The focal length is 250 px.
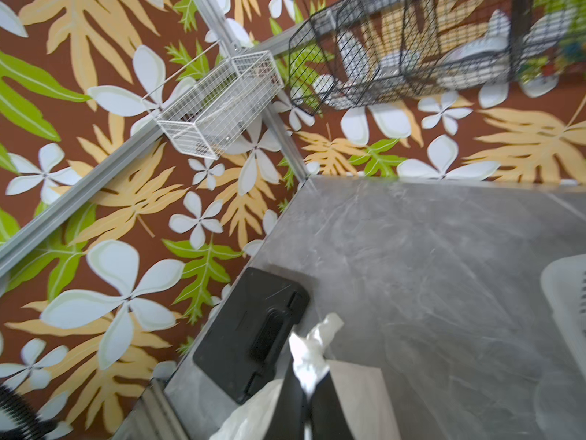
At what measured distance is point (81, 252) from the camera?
522mm

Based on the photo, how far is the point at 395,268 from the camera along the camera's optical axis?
0.513 m

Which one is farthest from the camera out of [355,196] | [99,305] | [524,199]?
[355,196]

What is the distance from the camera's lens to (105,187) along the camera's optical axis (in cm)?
53.4

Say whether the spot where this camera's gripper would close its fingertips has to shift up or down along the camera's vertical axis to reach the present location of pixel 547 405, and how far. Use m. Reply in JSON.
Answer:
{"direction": "down", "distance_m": 0.169}

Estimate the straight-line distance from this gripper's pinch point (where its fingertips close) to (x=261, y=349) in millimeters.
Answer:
457

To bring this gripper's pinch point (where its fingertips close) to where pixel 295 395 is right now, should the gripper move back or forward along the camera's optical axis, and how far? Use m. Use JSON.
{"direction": "back", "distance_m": 0.026}

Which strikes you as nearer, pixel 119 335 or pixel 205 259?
pixel 119 335

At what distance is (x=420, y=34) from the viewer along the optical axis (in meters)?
0.416

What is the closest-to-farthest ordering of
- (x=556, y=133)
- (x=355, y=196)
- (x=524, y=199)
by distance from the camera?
(x=556, y=133) < (x=524, y=199) < (x=355, y=196)

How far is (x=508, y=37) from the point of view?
13.97 inches

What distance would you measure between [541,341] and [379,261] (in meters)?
0.273

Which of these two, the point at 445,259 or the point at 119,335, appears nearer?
the point at 445,259

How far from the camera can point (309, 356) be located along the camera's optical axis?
8.5 centimetres

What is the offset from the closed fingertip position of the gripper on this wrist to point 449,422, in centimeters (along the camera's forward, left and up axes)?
(23.9, -21.5, -21.4)

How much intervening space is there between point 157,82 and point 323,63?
0.381 m

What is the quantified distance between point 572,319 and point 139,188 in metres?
0.753

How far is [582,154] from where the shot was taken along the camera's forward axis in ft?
1.345

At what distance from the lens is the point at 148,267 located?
61.6cm

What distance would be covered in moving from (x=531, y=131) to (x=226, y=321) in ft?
2.328

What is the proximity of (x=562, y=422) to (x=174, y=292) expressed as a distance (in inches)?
29.44

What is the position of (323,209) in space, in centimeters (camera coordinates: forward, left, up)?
(74.4, -9.5, 3.1)

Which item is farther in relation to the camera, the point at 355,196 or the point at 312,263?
the point at 355,196

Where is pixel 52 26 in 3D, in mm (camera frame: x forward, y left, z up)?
(448, 416, 312)

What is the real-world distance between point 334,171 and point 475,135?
421 mm

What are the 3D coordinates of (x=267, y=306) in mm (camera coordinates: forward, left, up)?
(536, 53, -174)

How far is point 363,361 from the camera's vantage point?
0.438 meters
